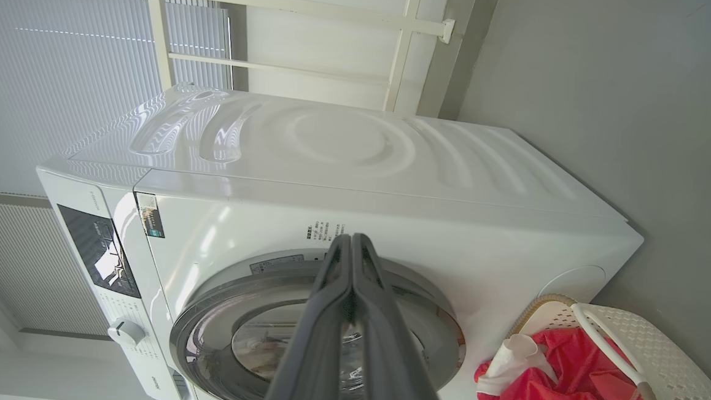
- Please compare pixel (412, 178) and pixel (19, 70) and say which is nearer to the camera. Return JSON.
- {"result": "pixel (412, 178)"}
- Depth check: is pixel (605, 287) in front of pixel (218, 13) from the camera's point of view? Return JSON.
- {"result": true}
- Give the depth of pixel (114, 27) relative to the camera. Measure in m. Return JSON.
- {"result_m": 1.010}
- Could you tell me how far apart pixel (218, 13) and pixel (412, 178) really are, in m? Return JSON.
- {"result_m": 1.057}
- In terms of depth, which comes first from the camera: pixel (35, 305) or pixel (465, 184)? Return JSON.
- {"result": "pixel (465, 184)"}
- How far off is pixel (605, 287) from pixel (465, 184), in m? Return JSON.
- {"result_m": 0.290}
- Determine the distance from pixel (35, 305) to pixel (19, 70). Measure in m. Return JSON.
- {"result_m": 1.384}
